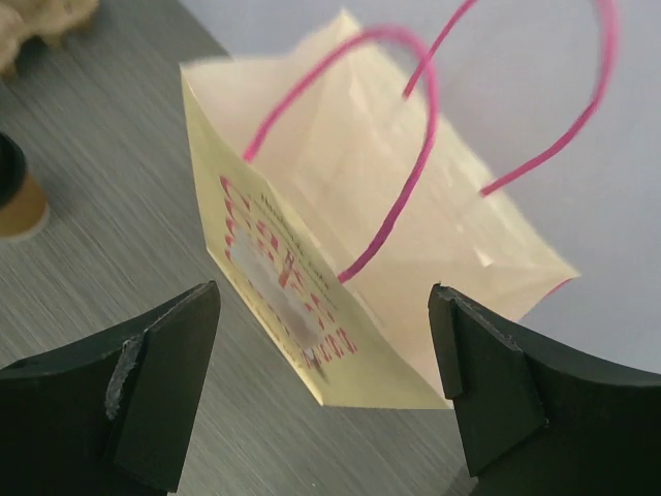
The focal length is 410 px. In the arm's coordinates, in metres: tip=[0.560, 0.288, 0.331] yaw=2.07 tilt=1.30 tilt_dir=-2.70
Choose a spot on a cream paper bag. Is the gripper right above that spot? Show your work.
Cream paper bag: pixel (290, 216)
Going straight down, the gripper lands at: (260, 379)
Offset right in the picture ≈ -0.011 m (measured in the arm's xy plane; from this camera angle, the point appears right of the landing spot)
Offset up in the picture ≈ 0.047 m
Picture right, in the arm's axes = (cos(yaw), sin(yaw)) = (cos(2.07), sin(2.07)) = (-0.479, 0.878)
Picture up, in the arm's axes = (-sin(yaw), cos(yaw)) = (-0.878, -0.479)
Move = offset right × picture right + offset up × picture up = -0.011 × (-0.479, 0.878) + 0.047 × (-0.878, -0.479) = (-0.036, -0.032) m
Target = tip + move = (0.560, 0.288) + (-0.036, -0.032) = (0.524, 0.256) m
Distance to move = √((-0.036)² + (-0.032)²) = 0.048 m
Lined up (within 0.02 m)? 0.048 ≥ 0.02, so no
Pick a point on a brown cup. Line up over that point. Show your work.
Brown cup: pixel (24, 204)
Going straight down, the gripper lands at: (260, 379)
Offset right in the picture ≈ -0.230 m
Offset up in the picture ≈ 0.138 m
Picture right, in the arm's axes = (cos(yaw), sin(yaw)) = (cos(2.07), sin(2.07)) = (-0.479, 0.878)
Picture up, in the arm's axes = (-sin(yaw), cos(yaw)) = (-0.878, -0.479)
Move = offset right × picture right + offset up × picture up = -0.230 × (-0.479, 0.878) + 0.138 × (-0.878, -0.479) = (-0.011, -0.268) m
Target = tip + move = (0.560, 0.288) + (-0.011, -0.268) = (0.549, 0.020) m
Distance to move = √((-0.011)² + (-0.268)²) = 0.268 m
Lined up to begin with (within 0.02 m)? 0.268 ≥ 0.02, so no
